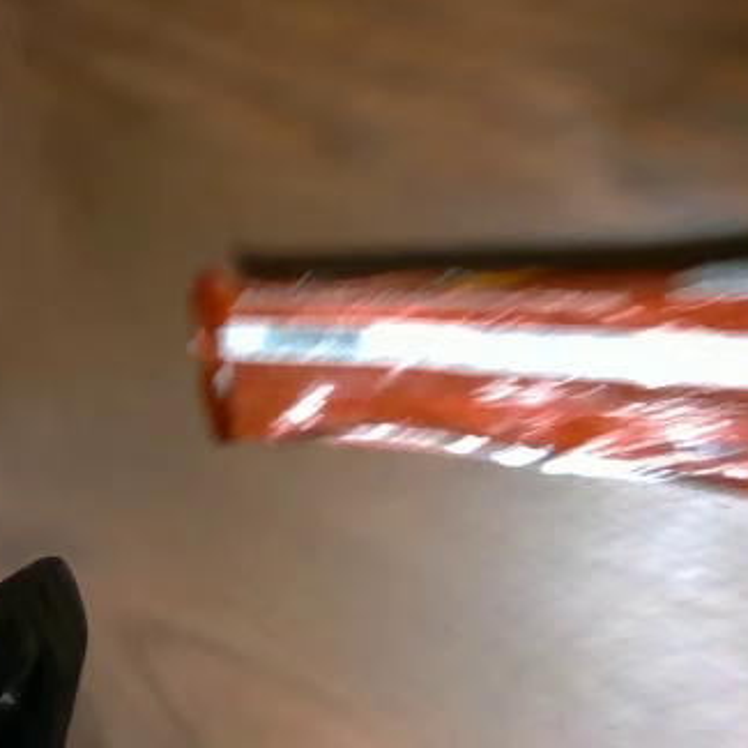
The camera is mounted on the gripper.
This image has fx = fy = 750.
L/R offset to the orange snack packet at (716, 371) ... 53 mm right
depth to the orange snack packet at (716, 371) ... 143 mm
